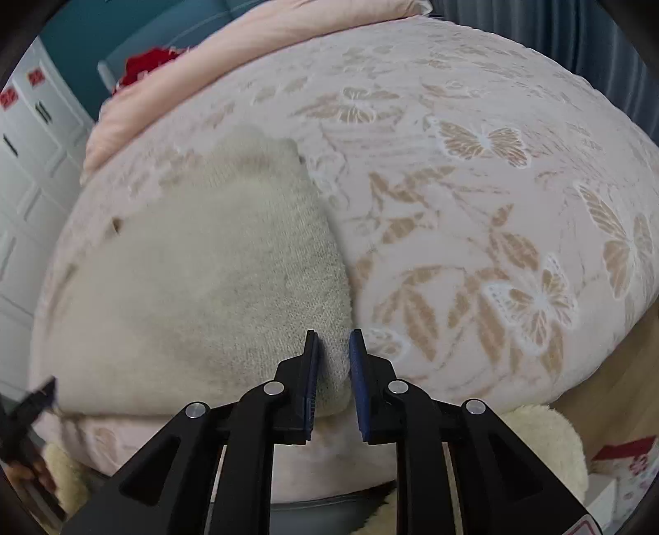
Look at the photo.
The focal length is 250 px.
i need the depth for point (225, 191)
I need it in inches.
approx. 8.6 in
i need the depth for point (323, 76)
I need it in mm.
approx. 370 mm
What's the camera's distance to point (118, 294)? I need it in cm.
approx. 21.1 cm
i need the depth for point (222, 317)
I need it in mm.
approx. 161 mm
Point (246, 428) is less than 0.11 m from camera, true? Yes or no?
yes
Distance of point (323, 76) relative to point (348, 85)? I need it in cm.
approx. 9.8 cm
